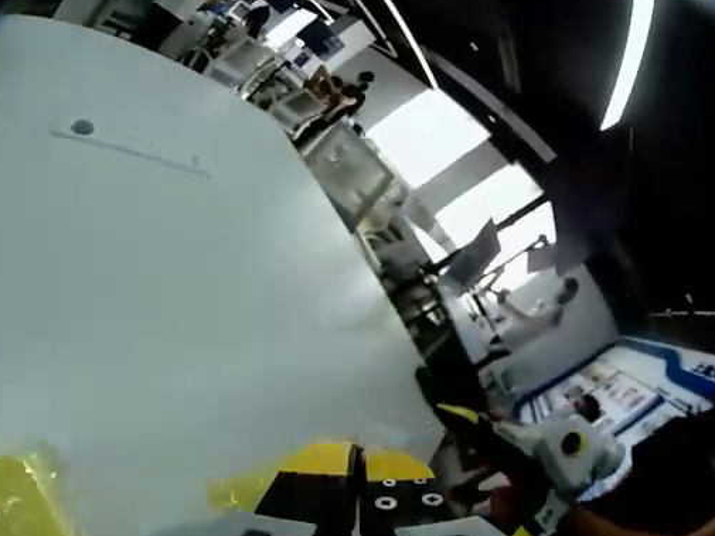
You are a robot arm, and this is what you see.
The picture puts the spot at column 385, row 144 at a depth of 17.4 feet.
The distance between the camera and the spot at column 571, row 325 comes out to 11.5 feet.
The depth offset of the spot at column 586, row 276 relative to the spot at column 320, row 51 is 2.4 feet.
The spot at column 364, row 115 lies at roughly 18.2 feet from the camera.
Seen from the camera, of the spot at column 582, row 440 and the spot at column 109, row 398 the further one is the spot at column 582, row 440.
